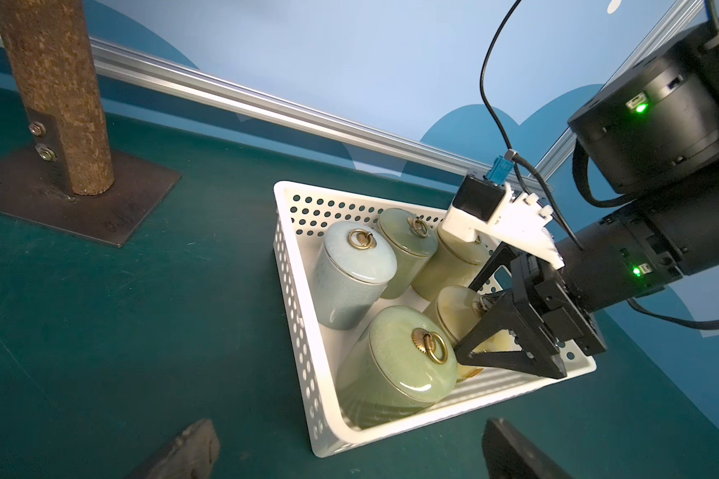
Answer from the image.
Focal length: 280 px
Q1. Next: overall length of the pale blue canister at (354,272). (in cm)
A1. My estimate is 11 cm.

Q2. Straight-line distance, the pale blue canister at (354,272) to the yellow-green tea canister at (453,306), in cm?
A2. They're about 10 cm apart.

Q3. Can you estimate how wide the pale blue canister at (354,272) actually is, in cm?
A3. Best guess: 7 cm.

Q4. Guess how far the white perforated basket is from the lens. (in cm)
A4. The camera is 21 cm from the white perforated basket.

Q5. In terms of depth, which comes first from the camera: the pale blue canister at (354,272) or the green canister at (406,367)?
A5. I'd say the green canister.

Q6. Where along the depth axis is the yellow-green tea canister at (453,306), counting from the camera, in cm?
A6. Somewhere near 26 cm.

